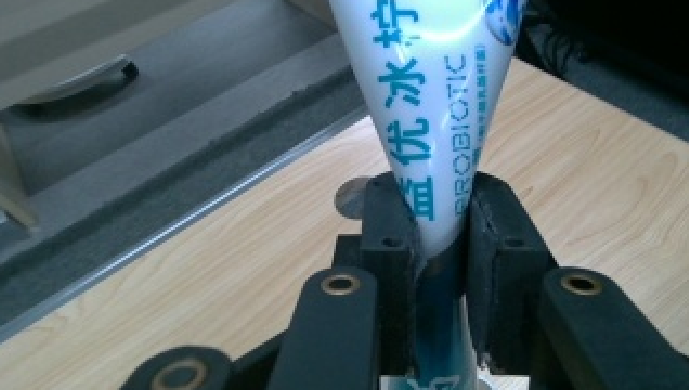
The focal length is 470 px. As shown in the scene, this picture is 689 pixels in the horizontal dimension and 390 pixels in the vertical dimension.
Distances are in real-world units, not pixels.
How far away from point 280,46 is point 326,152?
1433mm

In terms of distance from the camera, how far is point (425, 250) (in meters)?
0.092

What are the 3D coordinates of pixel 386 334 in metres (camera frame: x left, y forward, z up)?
(-0.007, 0.081, -0.024)

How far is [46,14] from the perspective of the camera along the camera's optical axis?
1142mm

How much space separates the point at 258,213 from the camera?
437 millimetres

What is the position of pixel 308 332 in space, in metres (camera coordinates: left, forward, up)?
(0.004, 0.062, -0.018)

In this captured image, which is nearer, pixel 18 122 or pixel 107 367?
pixel 107 367

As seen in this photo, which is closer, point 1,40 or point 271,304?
point 271,304

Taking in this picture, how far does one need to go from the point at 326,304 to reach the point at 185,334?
13.30 inches

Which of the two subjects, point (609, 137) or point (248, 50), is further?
point (248, 50)

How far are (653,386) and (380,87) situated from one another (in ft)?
0.191

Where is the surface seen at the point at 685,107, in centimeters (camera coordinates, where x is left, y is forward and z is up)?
(-89.1, 114.2, 22.9)

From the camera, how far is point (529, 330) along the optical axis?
7.7 centimetres

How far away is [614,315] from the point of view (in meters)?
0.062

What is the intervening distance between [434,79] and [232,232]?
372 millimetres

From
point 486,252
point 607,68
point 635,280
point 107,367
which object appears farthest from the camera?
point 607,68

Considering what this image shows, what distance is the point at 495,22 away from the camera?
0.244 ft

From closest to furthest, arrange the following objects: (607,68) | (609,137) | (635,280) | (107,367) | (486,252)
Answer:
(486,252)
(635,280)
(107,367)
(609,137)
(607,68)

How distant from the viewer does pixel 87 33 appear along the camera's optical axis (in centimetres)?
121.1

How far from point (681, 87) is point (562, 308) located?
4.218 ft

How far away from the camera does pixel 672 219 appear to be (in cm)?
34.5

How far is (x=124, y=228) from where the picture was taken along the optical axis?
1.359 m

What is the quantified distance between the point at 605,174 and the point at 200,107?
145.5cm
